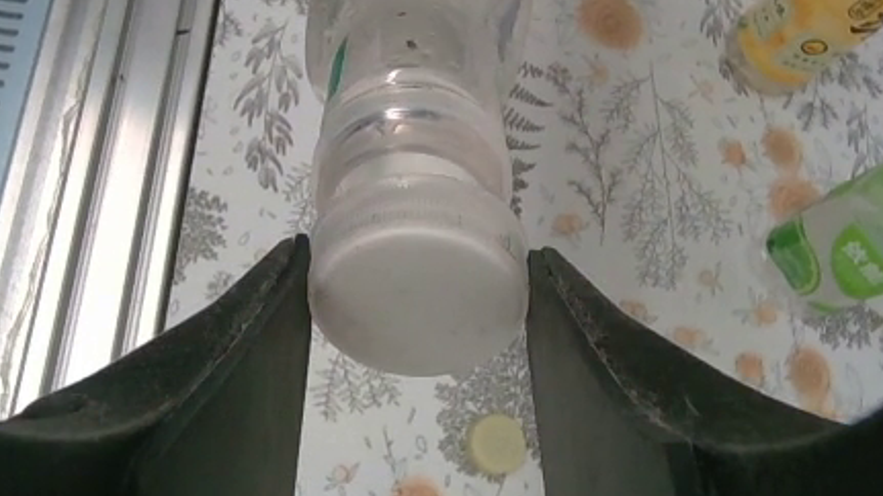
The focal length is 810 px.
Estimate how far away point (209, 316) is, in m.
0.106
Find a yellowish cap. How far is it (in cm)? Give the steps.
Location: (496, 441)
Edges: (496, 415), (496, 476)
Size in pixels = 476 - 415 = 61 px
True size ≈ 3.1 cm
Distance from the camera = focal length * true size / size in pixels = 810 * 3.1 / 61 = 41.2 cm
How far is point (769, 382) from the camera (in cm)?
47.0
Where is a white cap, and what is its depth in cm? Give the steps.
Location: (418, 257)
Edges: (310, 275), (525, 275)
Size in pixels = 525 - 310 = 215 px
True size ≈ 3.7 cm
Distance from the camera = focal length * true size / size in pixels = 810 * 3.7 / 215 = 13.9 cm
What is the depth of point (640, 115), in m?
0.521
